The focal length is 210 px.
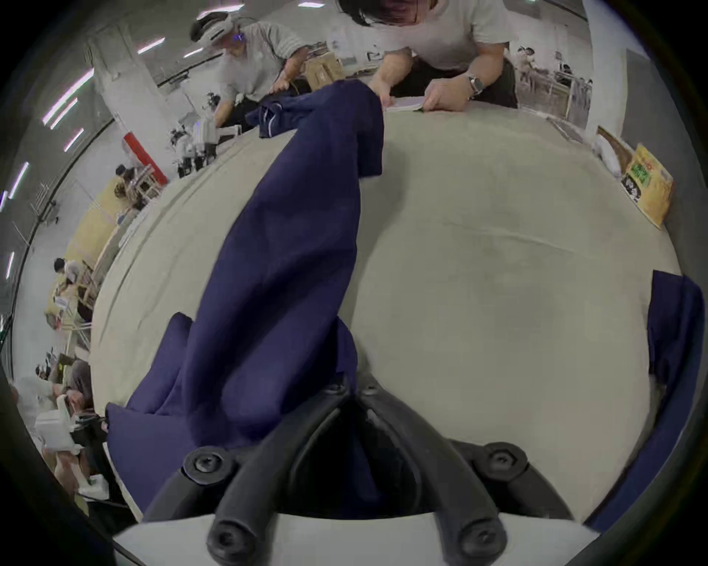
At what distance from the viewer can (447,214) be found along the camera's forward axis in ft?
0.59

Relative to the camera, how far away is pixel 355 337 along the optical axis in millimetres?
144

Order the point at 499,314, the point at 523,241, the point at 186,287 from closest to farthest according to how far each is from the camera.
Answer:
the point at 499,314, the point at 523,241, the point at 186,287

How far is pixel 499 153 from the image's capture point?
224 millimetres

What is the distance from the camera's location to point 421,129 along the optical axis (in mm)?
301

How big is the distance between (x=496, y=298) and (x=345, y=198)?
5.31 inches

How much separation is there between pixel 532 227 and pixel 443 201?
3.83 inches

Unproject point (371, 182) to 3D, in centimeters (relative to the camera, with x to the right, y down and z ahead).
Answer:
(2.1, -12.1, 23.3)

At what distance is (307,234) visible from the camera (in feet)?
0.44

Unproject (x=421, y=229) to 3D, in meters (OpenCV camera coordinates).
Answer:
(0.061, -0.049, 0.179)

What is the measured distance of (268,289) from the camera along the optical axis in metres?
0.12

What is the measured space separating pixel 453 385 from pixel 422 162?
10.09 inches

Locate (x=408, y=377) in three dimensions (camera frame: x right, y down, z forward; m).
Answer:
(0.034, 0.060, 0.123)

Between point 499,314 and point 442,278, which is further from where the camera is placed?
point 442,278

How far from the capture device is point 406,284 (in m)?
0.16

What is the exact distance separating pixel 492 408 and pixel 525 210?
0.633ft

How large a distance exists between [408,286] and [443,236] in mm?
60

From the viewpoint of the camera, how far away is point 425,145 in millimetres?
262

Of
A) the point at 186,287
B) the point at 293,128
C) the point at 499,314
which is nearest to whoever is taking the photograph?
the point at 499,314

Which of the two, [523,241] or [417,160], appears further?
[417,160]

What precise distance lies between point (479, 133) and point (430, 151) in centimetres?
14.2

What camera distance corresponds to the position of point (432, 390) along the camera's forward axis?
0.12 meters

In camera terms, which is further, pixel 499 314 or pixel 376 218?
pixel 376 218
